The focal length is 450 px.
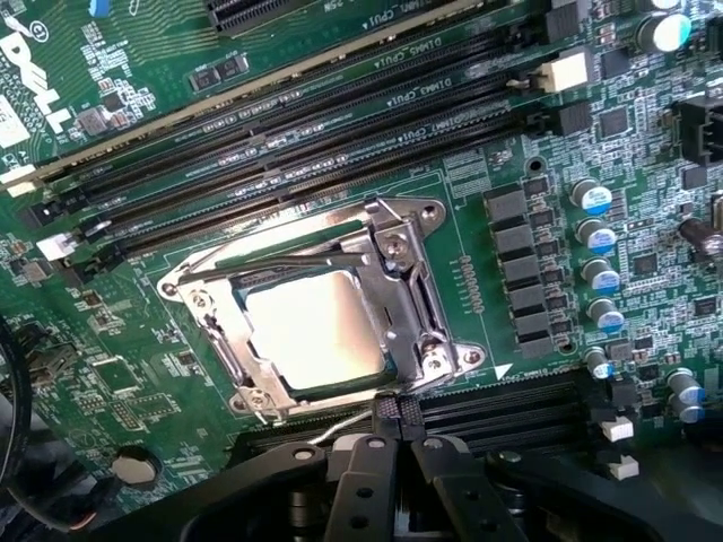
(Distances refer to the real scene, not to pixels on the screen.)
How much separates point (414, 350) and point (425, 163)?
63mm

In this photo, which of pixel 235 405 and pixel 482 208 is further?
pixel 235 405

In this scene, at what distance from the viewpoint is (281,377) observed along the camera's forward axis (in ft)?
0.538

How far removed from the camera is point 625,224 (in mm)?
132

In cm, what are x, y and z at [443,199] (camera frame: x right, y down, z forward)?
(2.5, -2.3, 13.3)

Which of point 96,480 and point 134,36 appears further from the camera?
point 96,480

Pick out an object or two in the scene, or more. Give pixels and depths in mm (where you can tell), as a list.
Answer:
- motherboard socket [414, 312]: 146 mm
- thin wire lever [339, 427]
- cpu [311, 331]: 152 mm

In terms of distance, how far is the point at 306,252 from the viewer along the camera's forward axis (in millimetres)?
142

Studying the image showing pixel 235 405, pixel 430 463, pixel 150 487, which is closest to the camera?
pixel 430 463

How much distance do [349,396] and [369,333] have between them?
3.3 cm

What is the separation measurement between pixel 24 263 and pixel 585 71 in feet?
0.613

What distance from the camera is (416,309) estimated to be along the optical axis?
0.145 m

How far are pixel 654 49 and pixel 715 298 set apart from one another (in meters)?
0.083

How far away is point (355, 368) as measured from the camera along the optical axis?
157 mm

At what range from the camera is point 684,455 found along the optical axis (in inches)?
6.58

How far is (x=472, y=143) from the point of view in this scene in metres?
0.121

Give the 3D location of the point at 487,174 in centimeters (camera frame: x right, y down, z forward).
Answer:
(3.7, -2.9, 12.9)

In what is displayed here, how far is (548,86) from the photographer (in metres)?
0.101
